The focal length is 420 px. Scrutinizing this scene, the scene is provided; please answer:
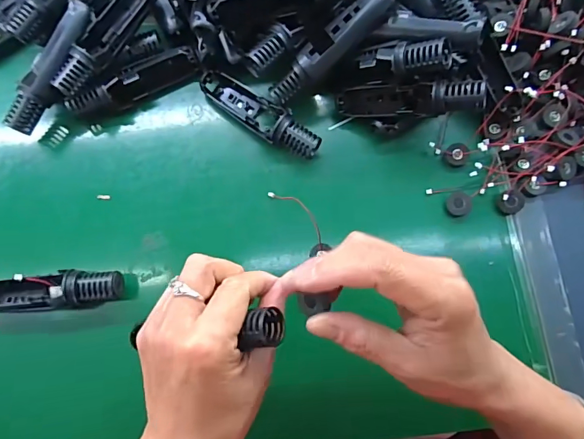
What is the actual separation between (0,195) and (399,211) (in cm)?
36.0

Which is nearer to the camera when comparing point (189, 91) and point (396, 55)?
point (396, 55)

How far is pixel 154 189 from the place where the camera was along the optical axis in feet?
1.243

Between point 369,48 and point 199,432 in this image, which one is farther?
point 369,48

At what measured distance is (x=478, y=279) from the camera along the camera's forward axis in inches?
14.41

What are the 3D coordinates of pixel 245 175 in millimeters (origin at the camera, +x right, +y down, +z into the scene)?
(-43, -40, 382)

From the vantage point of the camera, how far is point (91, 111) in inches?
14.72

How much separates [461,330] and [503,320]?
0.169 meters

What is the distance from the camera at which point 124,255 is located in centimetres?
37.2

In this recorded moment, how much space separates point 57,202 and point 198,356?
0.243 metres

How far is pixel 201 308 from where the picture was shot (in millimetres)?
245

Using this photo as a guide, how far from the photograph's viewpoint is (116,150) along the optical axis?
1.284 ft

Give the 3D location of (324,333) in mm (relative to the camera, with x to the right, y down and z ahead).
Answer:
(18, 63, 234)

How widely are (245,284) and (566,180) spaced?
0.303 m

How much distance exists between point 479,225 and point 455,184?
0.136 feet

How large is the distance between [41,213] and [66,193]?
1.09 inches

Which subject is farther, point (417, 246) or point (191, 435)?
point (417, 246)

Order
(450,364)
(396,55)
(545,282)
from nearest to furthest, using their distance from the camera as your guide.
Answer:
(450,364) → (396,55) → (545,282)

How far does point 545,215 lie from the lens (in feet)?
1.223

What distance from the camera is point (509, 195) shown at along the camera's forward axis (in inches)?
14.39

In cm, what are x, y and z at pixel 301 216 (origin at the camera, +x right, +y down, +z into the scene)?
(0.9, -0.3, 37.2)

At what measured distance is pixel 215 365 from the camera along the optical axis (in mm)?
225

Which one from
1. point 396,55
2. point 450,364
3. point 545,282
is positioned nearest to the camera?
point 450,364
